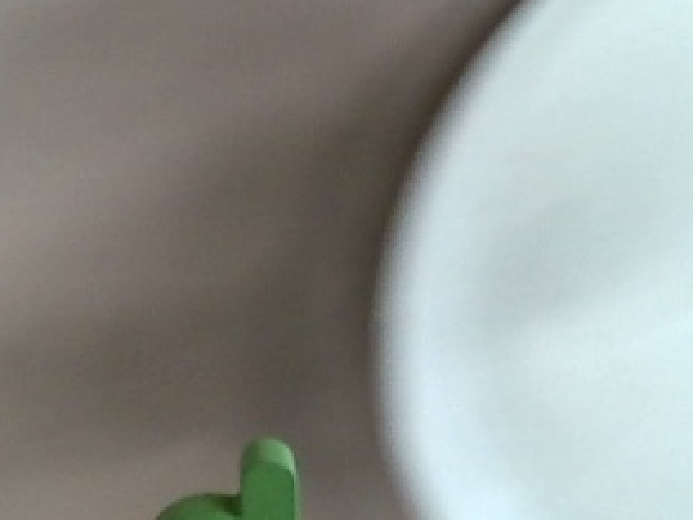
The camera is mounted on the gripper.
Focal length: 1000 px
Q: Pixel (289, 173) is how far from the camera?
A: 8.4 inches
Q: Distance of pixel (413, 400) from the lens?
A: 8.3 inches
Q: depth from camera for pixel (477, 63)
A: 8.3 inches
Q: What's the distance to pixel (161, 269) from the camera position?
A: 8.5 inches
Q: I'd like the distance from the camera to pixel (426, 21).
A: 8.1 inches
Q: From the camera, how far is pixel (114, 207)?
A: 8.3 inches
Q: If I'm looking through this camera, how far away is pixel (176, 328)?
A: 8.7 inches
